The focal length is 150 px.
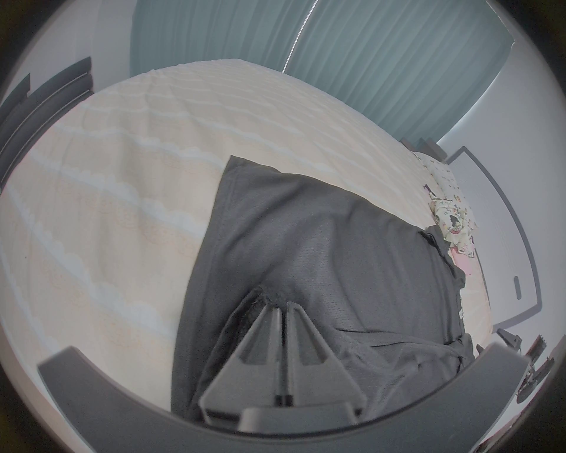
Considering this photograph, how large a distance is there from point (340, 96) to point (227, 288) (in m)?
1.588

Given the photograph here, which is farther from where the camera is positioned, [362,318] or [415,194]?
[415,194]

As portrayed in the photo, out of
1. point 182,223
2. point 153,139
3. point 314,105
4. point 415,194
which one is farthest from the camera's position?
point 314,105

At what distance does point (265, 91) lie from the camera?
13.56 inches

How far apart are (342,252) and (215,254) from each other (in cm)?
11.7

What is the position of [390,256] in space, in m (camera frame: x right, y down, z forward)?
(0.146, 0.039, 0.177)

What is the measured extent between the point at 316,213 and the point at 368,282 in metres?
0.092

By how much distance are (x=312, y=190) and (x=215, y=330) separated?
156mm

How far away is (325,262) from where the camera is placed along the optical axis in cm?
13.3

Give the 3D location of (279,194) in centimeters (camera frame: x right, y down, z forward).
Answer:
(-0.3, -3.1, 14.6)

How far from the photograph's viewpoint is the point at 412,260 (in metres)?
0.197

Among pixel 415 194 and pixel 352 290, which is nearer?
pixel 352 290

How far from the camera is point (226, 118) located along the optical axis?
0.664 feet

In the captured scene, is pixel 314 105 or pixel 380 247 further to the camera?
pixel 314 105

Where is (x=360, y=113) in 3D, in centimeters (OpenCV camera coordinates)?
(54.2, -78.1, 83.8)

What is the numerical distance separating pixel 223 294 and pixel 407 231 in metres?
0.300

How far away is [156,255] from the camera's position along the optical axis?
92 millimetres

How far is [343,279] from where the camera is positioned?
13.2cm

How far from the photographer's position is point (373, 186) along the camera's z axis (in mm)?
265

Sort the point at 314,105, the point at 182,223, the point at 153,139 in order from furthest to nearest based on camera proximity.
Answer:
the point at 314,105 > the point at 153,139 > the point at 182,223

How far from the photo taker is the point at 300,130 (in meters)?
0.267

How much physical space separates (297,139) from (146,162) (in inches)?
8.79

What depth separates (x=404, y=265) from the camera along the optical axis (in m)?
0.181
